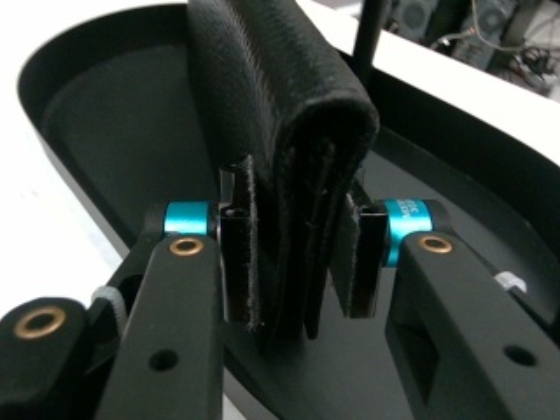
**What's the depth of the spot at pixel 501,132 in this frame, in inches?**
6.7 inches

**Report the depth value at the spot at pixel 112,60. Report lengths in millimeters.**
246 millimeters

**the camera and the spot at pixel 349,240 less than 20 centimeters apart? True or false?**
true

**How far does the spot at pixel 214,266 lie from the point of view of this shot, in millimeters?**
67 millimeters

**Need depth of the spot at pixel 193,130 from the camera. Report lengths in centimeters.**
20.6 centimeters

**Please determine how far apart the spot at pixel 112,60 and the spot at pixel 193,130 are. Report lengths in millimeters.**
93 millimeters

